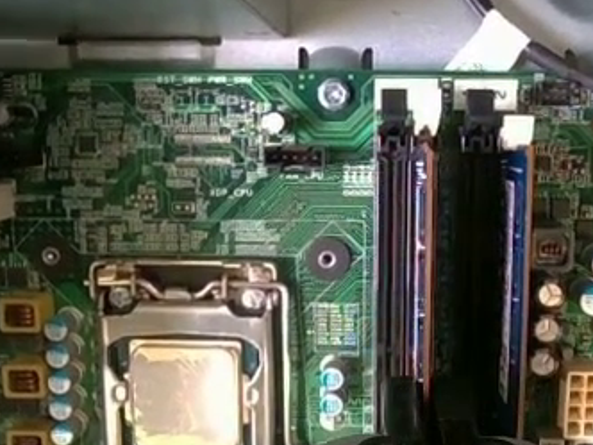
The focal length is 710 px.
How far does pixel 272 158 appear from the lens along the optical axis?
0.185 meters

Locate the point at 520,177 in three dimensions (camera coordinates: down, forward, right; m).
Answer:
(-0.010, 0.154, 0.050)

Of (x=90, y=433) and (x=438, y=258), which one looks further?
(x=90, y=433)

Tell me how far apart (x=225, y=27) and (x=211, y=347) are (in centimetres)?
8.3

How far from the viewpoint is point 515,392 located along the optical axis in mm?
160

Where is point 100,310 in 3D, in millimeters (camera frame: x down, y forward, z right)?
(23, 194, -51)

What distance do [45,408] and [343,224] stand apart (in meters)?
0.098

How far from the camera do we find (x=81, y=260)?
19.7 cm

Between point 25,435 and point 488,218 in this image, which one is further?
point 25,435

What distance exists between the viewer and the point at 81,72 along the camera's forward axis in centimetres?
19.0

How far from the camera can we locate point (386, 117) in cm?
16.3

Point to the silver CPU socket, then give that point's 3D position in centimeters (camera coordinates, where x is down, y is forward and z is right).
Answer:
(183, 392), at (4.6, 19.5, -3.0)

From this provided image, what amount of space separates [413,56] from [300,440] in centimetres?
11.0

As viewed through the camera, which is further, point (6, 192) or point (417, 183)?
point (6, 192)

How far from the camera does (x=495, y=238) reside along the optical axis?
6.33 inches

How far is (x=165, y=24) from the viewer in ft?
0.555

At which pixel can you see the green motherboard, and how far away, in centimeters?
[193, 158], 19.0 centimeters

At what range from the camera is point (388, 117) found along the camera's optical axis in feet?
0.535

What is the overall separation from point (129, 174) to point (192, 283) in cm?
3.3
